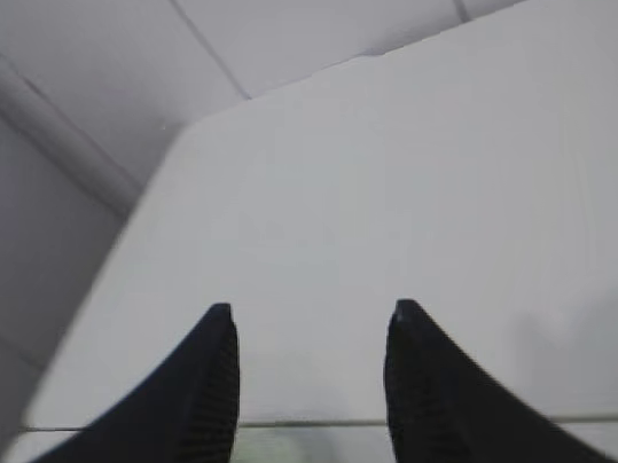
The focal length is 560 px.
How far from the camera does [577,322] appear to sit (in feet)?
1.29

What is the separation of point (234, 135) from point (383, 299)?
1.593 ft

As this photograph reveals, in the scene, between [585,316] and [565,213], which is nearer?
[585,316]

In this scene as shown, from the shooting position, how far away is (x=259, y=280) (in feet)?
2.02

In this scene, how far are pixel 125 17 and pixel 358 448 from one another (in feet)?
2.65

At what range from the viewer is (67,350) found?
741 millimetres

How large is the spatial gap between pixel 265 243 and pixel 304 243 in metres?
0.06

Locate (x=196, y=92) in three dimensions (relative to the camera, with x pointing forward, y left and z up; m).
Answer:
(1.035, 0.209, 0.259)

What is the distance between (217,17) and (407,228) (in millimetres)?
546

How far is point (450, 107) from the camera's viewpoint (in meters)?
0.64

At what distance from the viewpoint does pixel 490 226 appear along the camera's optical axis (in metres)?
0.49

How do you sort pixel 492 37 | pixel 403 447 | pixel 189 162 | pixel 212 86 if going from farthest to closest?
pixel 212 86 > pixel 189 162 > pixel 492 37 > pixel 403 447

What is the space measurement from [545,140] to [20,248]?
110.9 centimetres

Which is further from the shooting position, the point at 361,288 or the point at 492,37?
the point at 492,37

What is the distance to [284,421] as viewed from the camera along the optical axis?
477mm

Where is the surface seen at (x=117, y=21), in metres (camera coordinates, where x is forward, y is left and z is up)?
(0.948, 0.326, 0.358)

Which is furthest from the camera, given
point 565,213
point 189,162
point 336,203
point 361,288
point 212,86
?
point 212,86

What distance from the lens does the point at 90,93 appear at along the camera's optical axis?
43.78 inches

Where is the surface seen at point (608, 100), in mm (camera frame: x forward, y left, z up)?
(520, -279, 123)

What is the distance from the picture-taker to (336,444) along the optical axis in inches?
17.23

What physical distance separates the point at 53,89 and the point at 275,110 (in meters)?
0.53

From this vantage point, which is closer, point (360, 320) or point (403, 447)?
point (403, 447)

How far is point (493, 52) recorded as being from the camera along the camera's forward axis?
674mm
